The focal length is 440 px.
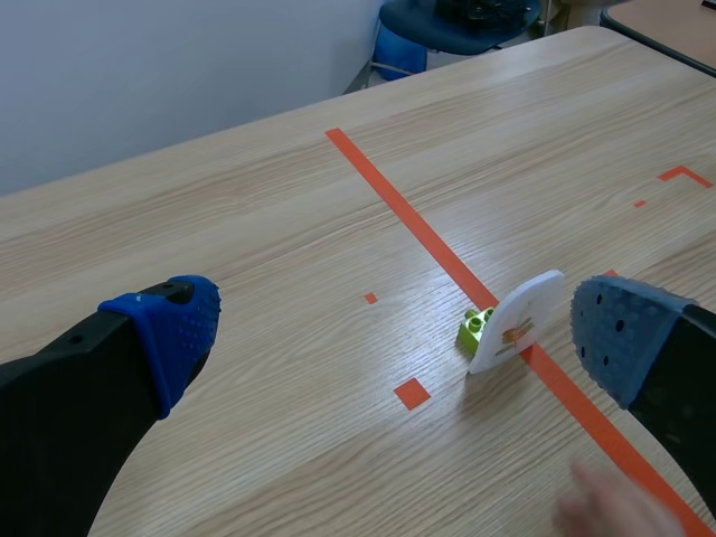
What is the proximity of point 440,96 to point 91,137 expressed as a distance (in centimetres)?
86.1

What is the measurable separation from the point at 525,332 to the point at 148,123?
3.675 ft

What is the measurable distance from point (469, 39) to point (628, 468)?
1354mm

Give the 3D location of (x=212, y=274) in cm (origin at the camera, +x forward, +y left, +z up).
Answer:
(38.8, 13.2, 0.2)

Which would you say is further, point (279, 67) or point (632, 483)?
point (279, 67)

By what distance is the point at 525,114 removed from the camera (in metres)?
0.547

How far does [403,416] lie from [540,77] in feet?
1.708

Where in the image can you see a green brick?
[478,327]

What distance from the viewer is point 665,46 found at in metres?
0.662

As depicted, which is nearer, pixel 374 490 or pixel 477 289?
pixel 374 490

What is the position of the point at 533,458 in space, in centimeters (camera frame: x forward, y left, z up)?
(29.6, -11.6, -12.3)

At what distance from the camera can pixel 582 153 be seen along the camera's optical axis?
1.646 ft

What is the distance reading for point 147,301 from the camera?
0.293 ft

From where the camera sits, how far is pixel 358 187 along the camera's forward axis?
460 mm

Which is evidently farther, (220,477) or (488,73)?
(488,73)

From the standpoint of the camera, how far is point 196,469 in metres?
0.290

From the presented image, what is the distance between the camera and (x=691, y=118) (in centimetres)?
55.0

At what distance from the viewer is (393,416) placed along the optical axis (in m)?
0.312
